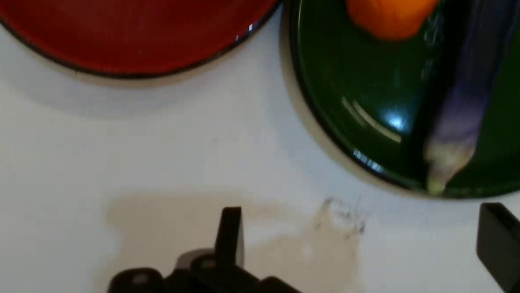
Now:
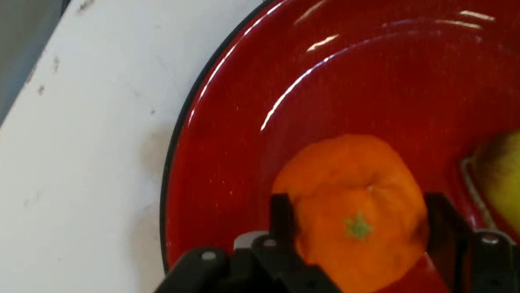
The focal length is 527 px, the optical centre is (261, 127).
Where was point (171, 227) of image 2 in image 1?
out of view
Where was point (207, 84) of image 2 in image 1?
out of view
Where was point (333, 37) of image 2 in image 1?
out of view
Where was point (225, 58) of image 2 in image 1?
out of view
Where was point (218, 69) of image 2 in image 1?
out of view
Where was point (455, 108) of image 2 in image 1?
out of view
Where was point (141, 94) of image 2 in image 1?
out of view
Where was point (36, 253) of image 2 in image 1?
out of view
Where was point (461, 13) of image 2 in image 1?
out of view
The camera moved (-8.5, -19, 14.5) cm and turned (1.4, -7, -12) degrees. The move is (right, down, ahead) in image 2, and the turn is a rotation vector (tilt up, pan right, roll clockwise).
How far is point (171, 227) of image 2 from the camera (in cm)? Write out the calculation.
Same point in image 1: out of view, so can't triangulate
Depth ≈ 25.1 cm
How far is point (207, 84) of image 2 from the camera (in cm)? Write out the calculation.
Same point in image 1: out of view, so can't triangulate
Depth ≈ 25.1 cm
